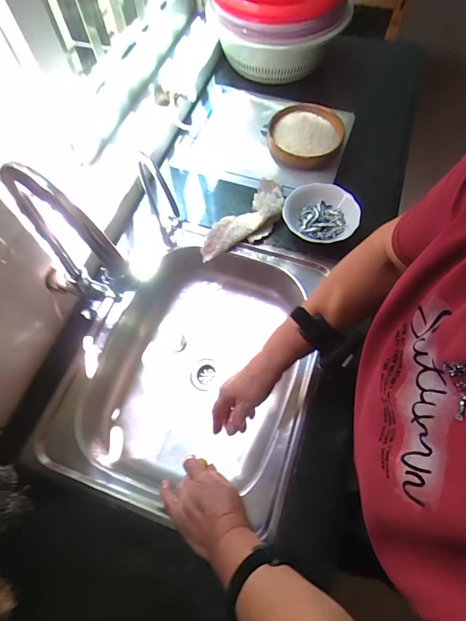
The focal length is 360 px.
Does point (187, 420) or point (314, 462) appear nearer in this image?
point (314, 462)

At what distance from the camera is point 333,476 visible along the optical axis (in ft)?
1.738

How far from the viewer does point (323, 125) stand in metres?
0.727

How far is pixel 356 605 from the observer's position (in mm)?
453

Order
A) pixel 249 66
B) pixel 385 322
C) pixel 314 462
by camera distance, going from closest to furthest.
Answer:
1. pixel 385 322
2. pixel 314 462
3. pixel 249 66

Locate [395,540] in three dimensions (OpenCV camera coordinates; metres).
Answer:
(0.114, 0.161, 0.250)

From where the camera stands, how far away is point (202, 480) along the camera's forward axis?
0.487 meters

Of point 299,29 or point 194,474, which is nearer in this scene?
point 194,474

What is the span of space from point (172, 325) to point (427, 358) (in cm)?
53.9

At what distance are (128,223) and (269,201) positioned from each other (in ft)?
0.950

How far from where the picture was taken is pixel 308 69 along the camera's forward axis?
841 mm

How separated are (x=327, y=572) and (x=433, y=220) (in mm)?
463

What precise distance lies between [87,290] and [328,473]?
0.455m

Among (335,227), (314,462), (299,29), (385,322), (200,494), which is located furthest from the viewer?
(299,29)

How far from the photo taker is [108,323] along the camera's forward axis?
24.84 inches

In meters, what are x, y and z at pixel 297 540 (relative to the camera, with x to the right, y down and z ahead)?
(0.090, 0.322, 0.497)

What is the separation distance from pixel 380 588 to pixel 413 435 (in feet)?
1.131

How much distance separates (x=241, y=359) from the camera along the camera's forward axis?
73.3cm

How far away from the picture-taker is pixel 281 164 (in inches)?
27.96

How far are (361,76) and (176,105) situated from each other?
3.126 ft

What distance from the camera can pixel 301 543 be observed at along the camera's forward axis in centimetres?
49.6

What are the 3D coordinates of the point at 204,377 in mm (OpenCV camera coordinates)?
(-58, 134, 716)

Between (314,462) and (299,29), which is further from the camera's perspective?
(299,29)
